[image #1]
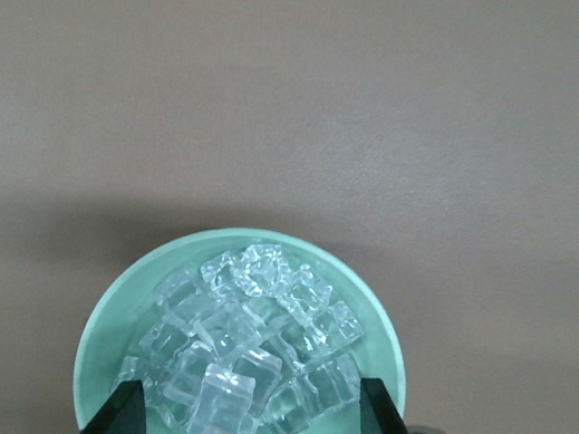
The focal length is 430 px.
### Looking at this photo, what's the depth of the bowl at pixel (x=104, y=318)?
about 17.4cm

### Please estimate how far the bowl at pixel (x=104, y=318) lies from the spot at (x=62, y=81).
about 12.2cm

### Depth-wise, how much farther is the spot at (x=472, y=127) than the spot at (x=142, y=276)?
about 4.4cm

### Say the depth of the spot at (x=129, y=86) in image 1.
about 21.5cm

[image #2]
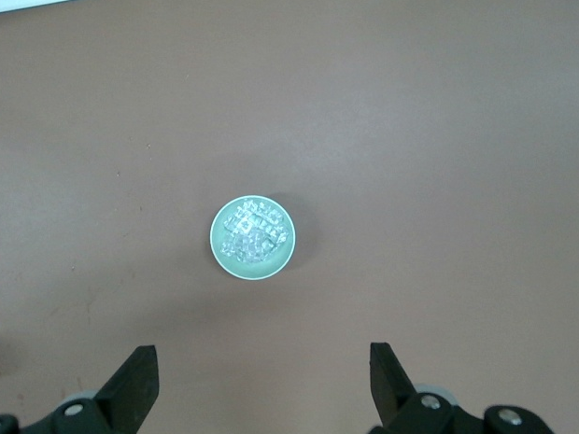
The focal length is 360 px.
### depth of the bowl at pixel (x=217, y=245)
about 58.2cm

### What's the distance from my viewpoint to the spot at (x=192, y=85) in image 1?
about 21.6cm

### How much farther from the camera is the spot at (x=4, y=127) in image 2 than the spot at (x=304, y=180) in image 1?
38.2cm

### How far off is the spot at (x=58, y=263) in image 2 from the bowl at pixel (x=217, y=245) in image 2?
about 29.0cm

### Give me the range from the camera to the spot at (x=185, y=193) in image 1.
about 21.8cm

